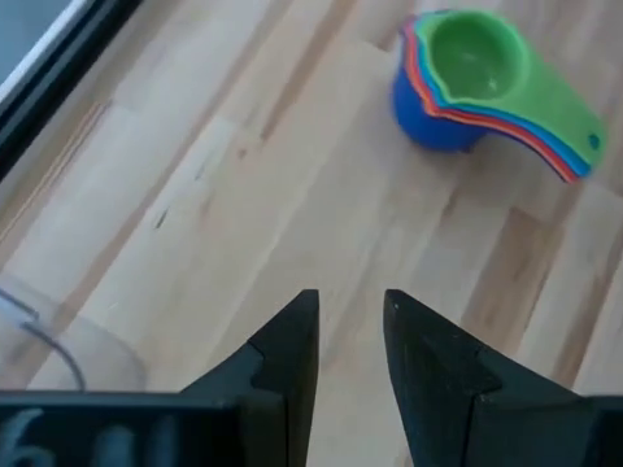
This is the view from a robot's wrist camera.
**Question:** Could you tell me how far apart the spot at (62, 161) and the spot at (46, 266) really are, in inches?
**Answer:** That's roughly 2.9 in.

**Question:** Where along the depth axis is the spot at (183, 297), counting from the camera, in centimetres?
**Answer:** Approximately 27.9 cm.

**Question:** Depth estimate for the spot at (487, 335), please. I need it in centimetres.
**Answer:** I'd estimate 28.5 cm.

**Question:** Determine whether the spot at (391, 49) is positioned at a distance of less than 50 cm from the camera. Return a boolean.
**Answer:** true

